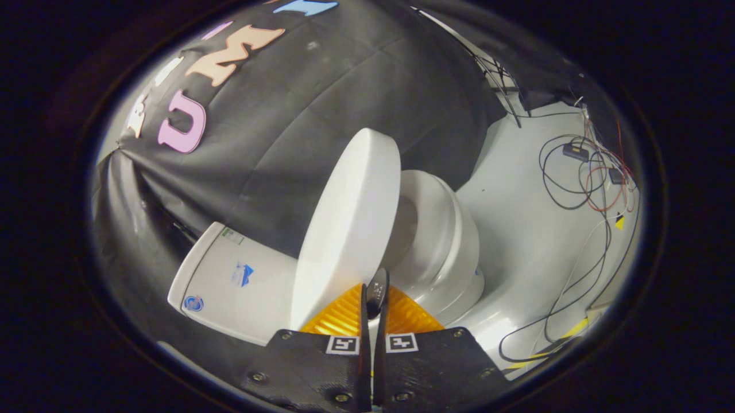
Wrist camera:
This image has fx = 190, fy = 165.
1. What's the distance from my viewpoint to the spot at pixel column 518, row 127?
(a) 33.0 cm
(b) 84.9 cm
(c) 20.6 cm
(d) 52.9 cm
d
2. For the log: distance between the spot at pixel column 499, row 191 and the spot at pixel column 507, row 107?
(a) 39.0 cm
(b) 64.1 cm
b
3. Tell me how much more distant the spot at pixel column 278, row 184 is than the spot at pixel column 354, row 112.
(a) 8.5 cm
(b) 5.4 cm
a
4. Of the spot at pixel column 499, row 191 and the spot at pixel column 516, row 268, which is a longer way from the camera?
(a) the spot at pixel column 516, row 268
(b) the spot at pixel column 499, row 191
b
5. Kindly provide the distance between the spot at pixel column 518, row 127 and the spot at pixel column 516, row 268.
(a) 68.2 cm
(b) 41.2 cm
(c) 113.2 cm
a
